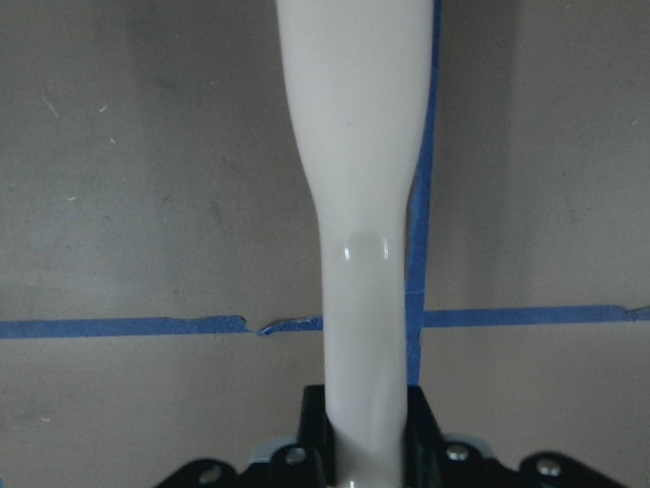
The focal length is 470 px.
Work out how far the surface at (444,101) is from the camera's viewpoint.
198 mm
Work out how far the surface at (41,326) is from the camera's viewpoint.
234 mm
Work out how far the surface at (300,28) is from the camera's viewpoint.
116 mm
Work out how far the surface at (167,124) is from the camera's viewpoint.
200 mm
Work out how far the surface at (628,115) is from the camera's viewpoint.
201 mm
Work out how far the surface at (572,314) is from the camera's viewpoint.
237 mm
